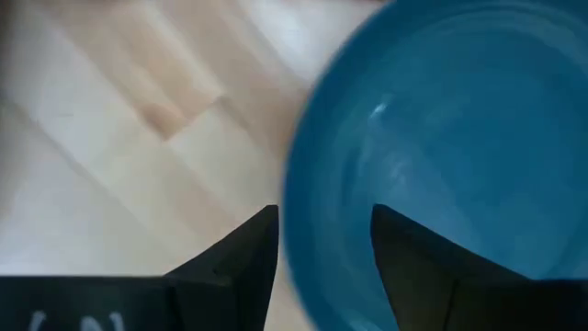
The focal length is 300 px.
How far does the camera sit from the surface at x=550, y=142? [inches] Depth: 6.8 in.
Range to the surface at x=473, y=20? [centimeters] The camera is 15.5 cm from the surface at x=473, y=20.
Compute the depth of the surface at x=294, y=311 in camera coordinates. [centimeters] I'd say 18.5 cm.
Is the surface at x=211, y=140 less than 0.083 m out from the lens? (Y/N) N
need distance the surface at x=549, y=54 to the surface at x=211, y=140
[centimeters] The distance is about 19.3 cm.
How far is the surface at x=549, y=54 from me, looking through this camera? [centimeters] Roughly 16.4 cm from the viewpoint.
